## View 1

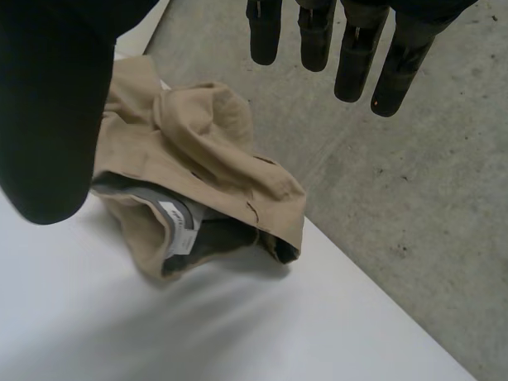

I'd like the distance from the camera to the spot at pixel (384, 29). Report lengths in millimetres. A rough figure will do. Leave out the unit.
559
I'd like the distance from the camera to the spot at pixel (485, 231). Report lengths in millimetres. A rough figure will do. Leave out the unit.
487
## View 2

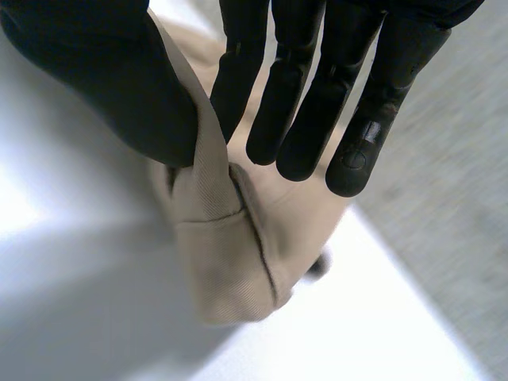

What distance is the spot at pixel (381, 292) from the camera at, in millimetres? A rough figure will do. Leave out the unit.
413
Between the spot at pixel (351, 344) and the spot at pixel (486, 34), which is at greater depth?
spot at pixel (486, 34)
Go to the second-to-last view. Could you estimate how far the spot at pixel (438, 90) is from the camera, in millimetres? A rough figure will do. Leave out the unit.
519
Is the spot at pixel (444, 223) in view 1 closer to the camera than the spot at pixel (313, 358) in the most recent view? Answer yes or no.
No
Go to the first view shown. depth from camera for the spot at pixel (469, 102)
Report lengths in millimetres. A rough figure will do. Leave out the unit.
497
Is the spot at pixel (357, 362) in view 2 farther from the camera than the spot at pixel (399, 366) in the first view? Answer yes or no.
No
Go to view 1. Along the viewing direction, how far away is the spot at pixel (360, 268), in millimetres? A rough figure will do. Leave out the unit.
580
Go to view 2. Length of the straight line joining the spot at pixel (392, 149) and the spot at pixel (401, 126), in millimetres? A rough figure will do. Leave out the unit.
44
